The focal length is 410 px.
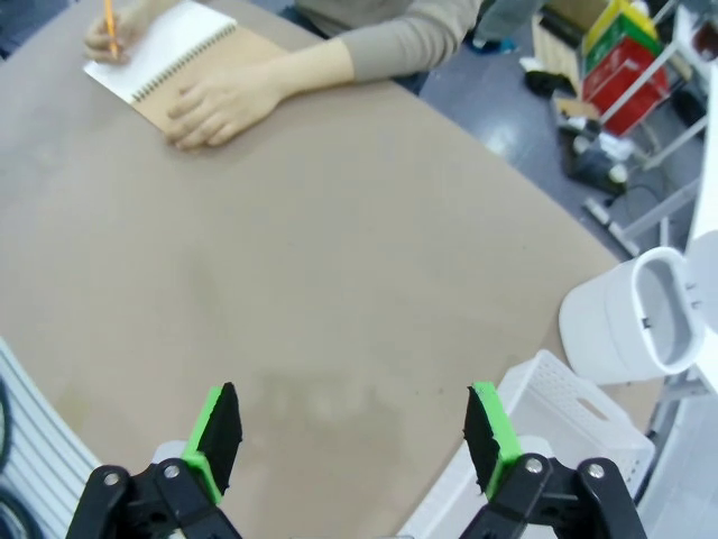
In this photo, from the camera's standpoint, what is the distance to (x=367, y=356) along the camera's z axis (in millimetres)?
416

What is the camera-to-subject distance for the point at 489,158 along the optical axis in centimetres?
51.5

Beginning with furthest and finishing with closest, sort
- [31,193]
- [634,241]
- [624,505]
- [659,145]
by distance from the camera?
[659,145] → [634,241] → [31,193] → [624,505]

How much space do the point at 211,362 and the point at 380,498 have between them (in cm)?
22.2

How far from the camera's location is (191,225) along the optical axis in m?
0.425

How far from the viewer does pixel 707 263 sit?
12.76 inches

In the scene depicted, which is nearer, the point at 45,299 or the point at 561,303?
the point at 45,299

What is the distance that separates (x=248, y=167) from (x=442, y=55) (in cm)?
31.3

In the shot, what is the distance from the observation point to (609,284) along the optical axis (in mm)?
376

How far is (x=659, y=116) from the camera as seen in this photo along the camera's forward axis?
6.504 feet

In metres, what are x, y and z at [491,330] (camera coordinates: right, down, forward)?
(0.151, 0.057, 0.445)

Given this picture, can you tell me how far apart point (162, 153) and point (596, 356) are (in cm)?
56.3

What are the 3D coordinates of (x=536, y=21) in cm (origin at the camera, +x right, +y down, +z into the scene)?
(111.9, -163.1, 203.5)

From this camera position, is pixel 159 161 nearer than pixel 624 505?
No

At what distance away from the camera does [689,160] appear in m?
1.955

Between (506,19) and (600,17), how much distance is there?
31.39 inches

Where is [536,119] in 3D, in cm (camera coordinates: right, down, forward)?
(86.8, -78.6, 176.0)

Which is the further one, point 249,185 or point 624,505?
point 249,185

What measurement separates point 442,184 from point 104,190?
41.8 centimetres

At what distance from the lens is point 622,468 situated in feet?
1.243

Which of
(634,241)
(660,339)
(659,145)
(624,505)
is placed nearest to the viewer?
(624,505)

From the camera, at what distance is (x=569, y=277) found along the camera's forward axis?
483 millimetres

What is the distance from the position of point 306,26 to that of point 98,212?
0.583m
